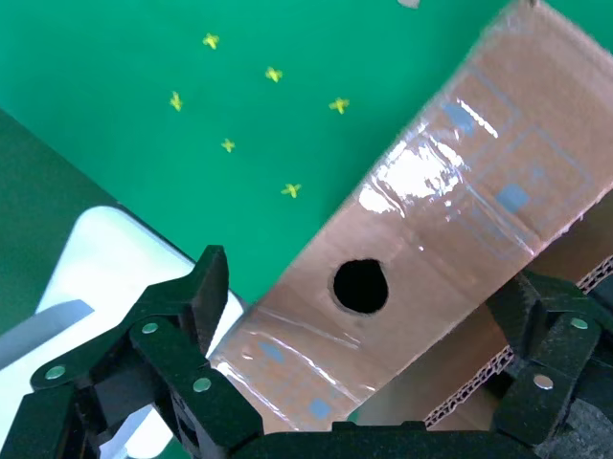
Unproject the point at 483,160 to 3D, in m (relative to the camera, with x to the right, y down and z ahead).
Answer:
(0.045, -0.018, 0.104)

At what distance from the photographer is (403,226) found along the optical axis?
4.54 inches

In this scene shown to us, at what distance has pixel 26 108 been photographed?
418 millimetres

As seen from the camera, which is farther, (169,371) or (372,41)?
(372,41)

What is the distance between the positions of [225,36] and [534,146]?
11.82 inches

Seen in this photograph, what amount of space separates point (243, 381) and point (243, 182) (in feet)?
0.833

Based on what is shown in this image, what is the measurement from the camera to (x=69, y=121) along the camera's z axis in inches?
16.07

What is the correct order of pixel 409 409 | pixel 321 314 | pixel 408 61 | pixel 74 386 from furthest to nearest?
1. pixel 408 61
2. pixel 409 409
3. pixel 321 314
4. pixel 74 386

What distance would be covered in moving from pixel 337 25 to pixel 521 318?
0.270m

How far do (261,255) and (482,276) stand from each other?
29.7cm

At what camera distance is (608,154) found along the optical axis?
96 millimetres

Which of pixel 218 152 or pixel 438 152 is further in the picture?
pixel 218 152

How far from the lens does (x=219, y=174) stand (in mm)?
381

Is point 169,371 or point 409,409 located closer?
point 169,371

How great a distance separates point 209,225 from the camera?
0.401 m

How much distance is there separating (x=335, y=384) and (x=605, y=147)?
10.2 centimetres

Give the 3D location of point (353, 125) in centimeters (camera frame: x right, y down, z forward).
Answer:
(3.8, -8.3, 33.4)

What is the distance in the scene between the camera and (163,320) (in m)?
0.107

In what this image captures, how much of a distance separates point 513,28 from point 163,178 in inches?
13.95

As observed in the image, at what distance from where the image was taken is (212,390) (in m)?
0.082

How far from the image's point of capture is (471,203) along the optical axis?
10.8 centimetres

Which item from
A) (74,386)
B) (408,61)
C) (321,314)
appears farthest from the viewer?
(408,61)

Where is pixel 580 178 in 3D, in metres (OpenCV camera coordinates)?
(0.068, -0.013, 0.099)
